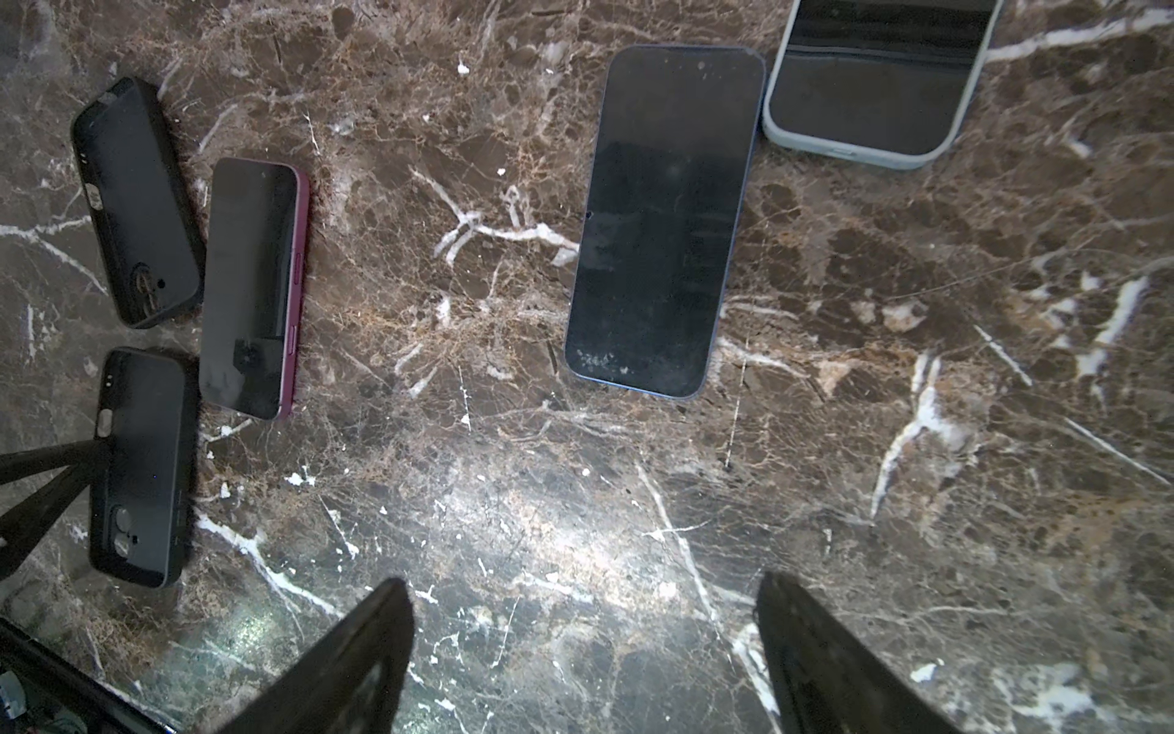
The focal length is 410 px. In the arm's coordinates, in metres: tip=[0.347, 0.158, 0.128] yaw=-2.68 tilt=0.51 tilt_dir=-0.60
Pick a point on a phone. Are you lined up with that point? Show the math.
Phone: at (682, 95)
Going straight down, the gripper lands at: (643, 464)
Gap right in the picture: about 0.020 m
Gap up in the picture: about 0.161 m
Picture right, in the arm's axes = (cos(yaw), sin(yaw)) = (cos(-2.68), sin(-2.68)) = (-0.895, -0.445)
Picture up, in the arm's axes = (-sin(yaw), cos(yaw)) = (0.445, -0.895)
Move = gap right * picture right + gap up * picture up = 0.020 * (-0.895, -0.445) + 0.161 * (0.445, -0.895) = (0.054, -0.153) m
Target = tip + move = (0.347, 0.158) + (0.054, -0.153) = (0.401, 0.005) m
Length of the move = sqrt(0.054^2 + (-0.153)^2) = 0.162 m
Lined up (within 0.02 m)? 0.162 >= 0.02, so no
